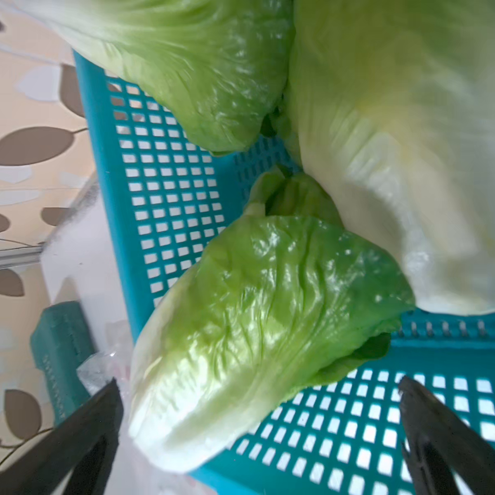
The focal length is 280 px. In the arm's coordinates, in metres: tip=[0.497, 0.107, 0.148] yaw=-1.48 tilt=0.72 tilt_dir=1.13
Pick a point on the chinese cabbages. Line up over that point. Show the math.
Chinese cabbages: pixel (261, 317)
Going straight down, the gripper lands at: (289, 371)
Error right in the image ~ -0.009 m
Error up in the image ~ 0.021 m
Image right, in the arm's axes = (cos(yaw), sin(yaw)) = (cos(-1.48), sin(-1.48)) = (0.091, -0.996)
Image up, in the arm's axes = (-sin(yaw), cos(yaw)) = (0.996, 0.091)
Move = error right * image right + error up * image up = -0.009 * (0.091, -0.996) + 0.021 * (0.996, 0.091) = (0.020, 0.011) m
New position = tip + move = (0.497, 0.107) + (0.020, 0.011) = (0.517, 0.118) m
Length of the move = sqrt(0.020**2 + 0.011**2) = 0.023 m
Lined up before moving (within 0.02 m)? 0.023 >= 0.02, so no
